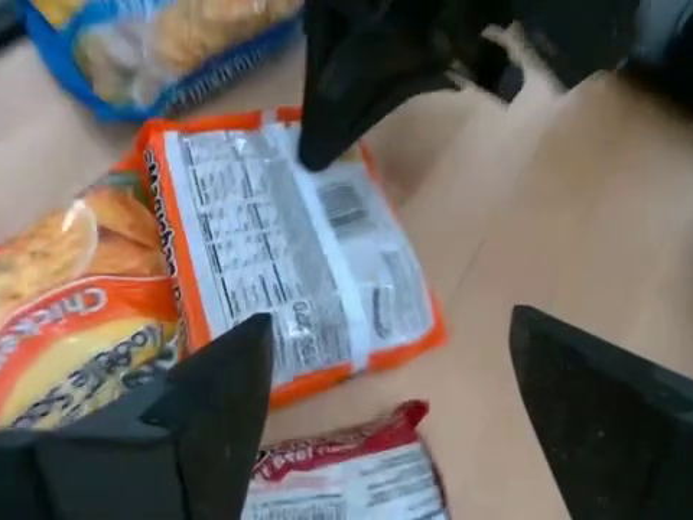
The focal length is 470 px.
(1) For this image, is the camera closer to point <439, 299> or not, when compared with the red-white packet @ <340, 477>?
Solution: no
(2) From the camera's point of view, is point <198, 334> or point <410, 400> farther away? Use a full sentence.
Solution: Comparing how far point <410, 400> and point <198, 334> are from the camera, the farther is point <410, 400>.
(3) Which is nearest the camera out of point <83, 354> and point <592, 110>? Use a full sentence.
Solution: Between point <592, 110> and point <83, 354>, the nearer to the camera turns out to be point <83, 354>.
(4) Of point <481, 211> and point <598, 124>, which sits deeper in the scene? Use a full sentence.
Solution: Seen from the camera, of point <481, 211> and point <598, 124> the further one is point <598, 124>.
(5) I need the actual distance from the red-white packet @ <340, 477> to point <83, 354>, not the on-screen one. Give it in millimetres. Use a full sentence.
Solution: The vector from the red-white packet @ <340, 477> to point <83, 354> has a length of 102mm.
